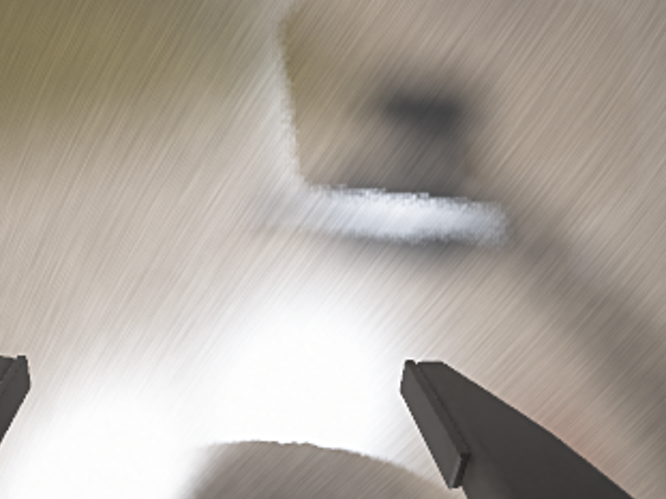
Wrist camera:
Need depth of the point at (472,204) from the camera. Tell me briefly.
Close to 6.1 inches.

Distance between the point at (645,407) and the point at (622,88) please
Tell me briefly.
3.8 inches

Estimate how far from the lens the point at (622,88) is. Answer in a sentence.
It's 5.5 inches away.

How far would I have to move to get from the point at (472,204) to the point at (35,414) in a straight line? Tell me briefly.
Somewhere around 7.3 inches.

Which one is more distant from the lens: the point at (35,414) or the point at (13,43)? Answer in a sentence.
I'd go with the point at (35,414).

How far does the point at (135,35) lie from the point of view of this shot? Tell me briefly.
Approximately 6.2 inches.

